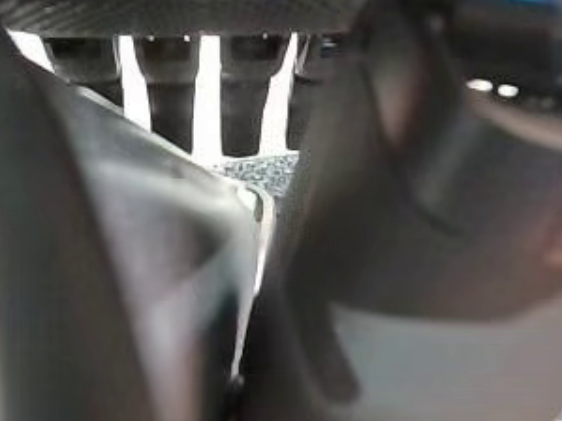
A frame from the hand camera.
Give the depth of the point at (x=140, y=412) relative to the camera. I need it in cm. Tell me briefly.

Approximately 6.6 centimeters.

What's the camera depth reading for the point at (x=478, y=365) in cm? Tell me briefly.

About 6.4 centimeters.

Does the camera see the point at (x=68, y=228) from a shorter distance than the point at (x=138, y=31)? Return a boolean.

True

